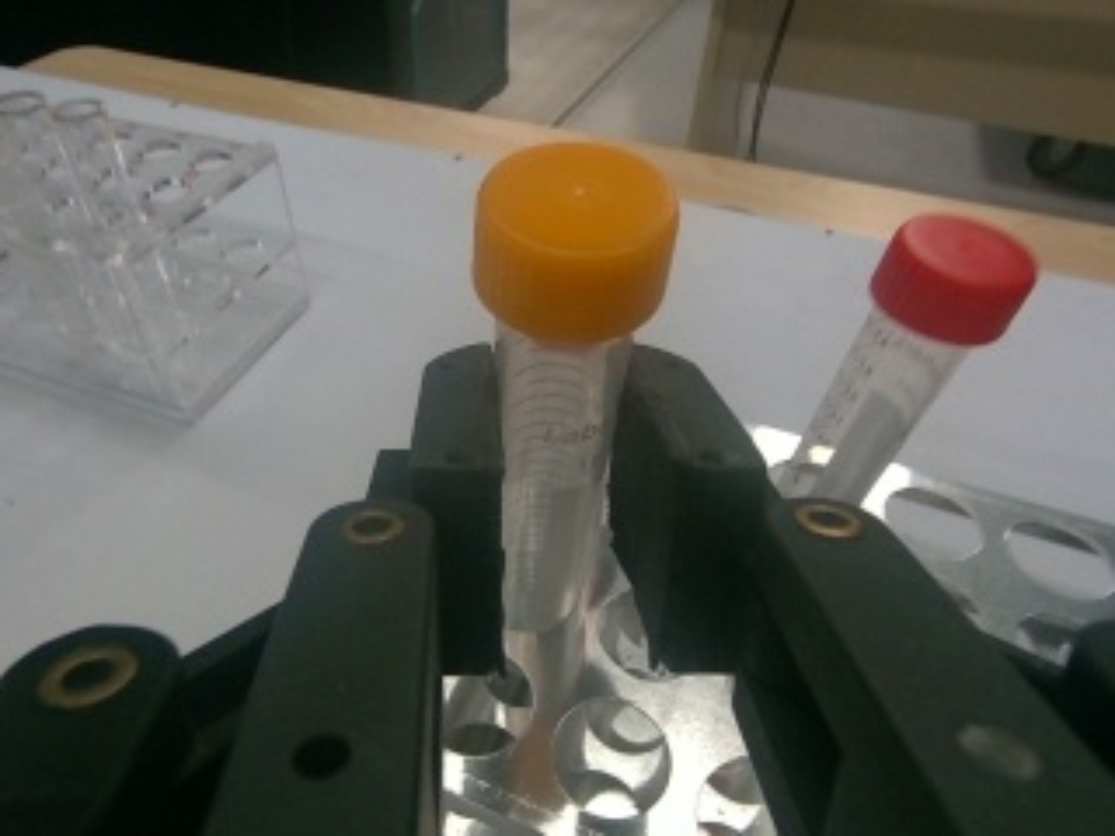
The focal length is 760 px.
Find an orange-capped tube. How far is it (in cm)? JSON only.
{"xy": [576, 200], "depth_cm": 7.0}
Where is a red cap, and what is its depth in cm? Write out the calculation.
Position in the image: (956, 269)
Opposite edges: (891, 247), (1015, 310)
Span in the image = √((1015 − 891)² + (310 − 247)²) = 139 px
Physical span ≈ 2.0 cm
Distance = focal length × physical span ÷ span in the image = 760 × 2.0 ÷ 139 = 10.9 cm
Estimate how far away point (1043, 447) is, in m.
0.268
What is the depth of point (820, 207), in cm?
43.0
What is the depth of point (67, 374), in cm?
29.6
